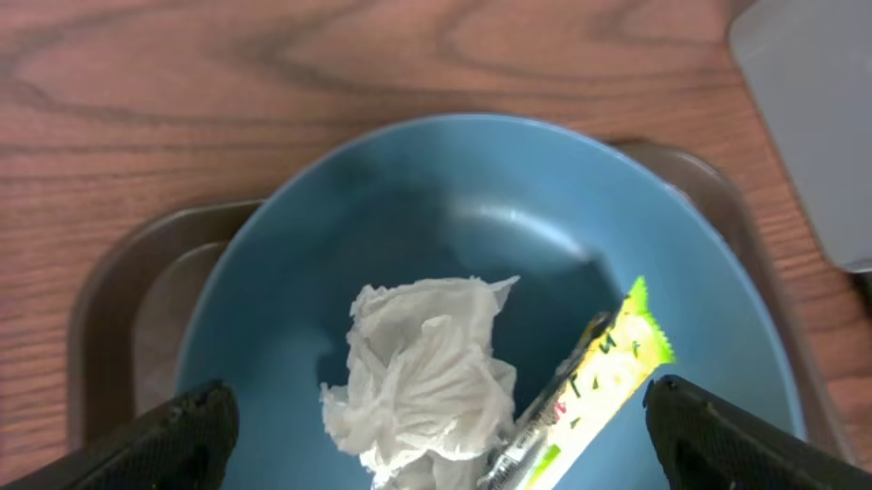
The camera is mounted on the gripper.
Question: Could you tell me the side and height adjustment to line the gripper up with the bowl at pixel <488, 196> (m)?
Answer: Right: 0.021 metres and up: 0.008 metres

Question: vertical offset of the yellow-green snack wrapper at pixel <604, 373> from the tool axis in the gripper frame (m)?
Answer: Down: 0.049 metres

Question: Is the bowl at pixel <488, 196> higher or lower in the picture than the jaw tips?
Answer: Higher

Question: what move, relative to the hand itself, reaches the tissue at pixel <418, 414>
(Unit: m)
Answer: Left: 0.005 metres, down: 0.032 metres and forward: 0.026 metres

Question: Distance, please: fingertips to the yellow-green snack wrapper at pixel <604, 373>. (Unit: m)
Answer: ~0.103 metres

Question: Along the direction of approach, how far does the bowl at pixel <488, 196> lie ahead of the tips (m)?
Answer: ~0.108 metres

